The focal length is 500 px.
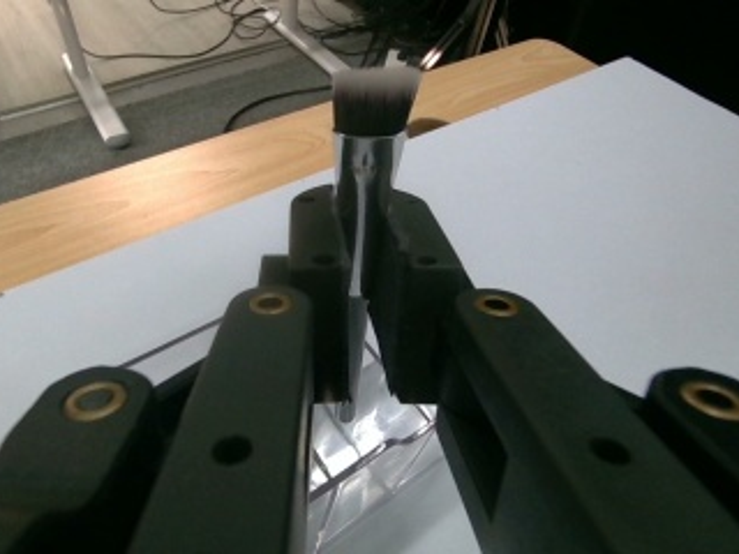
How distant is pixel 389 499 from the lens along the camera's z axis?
0.223 metres

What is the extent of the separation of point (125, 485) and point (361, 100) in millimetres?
70

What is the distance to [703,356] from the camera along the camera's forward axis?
0.992 feet

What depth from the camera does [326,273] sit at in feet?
0.281

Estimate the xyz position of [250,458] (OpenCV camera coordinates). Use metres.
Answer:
(-0.012, 0.019, 0.051)

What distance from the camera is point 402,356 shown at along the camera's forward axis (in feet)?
0.300

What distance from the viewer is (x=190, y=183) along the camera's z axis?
1.201 feet

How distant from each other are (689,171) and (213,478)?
0.475 meters

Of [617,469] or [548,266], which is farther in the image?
[548,266]

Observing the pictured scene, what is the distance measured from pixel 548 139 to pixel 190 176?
29.2 cm

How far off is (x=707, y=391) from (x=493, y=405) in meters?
0.027

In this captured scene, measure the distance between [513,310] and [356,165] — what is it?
0.130 feet

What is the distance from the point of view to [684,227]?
377 mm

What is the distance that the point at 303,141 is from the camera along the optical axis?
418mm

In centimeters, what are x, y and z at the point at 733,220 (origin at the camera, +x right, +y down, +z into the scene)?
(26.5, -4.2, 39.0)

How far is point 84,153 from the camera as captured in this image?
128.9cm

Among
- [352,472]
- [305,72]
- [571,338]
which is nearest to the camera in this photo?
[352,472]

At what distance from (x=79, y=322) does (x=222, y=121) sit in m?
1.358

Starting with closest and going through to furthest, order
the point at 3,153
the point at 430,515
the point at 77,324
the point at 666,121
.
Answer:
the point at 430,515 < the point at 77,324 < the point at 666,121 < the point at 3,153

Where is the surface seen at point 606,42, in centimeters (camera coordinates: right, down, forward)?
(60.9, -60.9, 134.8)

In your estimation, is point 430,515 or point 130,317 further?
point 130,317

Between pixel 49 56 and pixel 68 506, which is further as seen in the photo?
pixel 49 56

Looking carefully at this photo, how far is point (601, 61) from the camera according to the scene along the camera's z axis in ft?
4.499
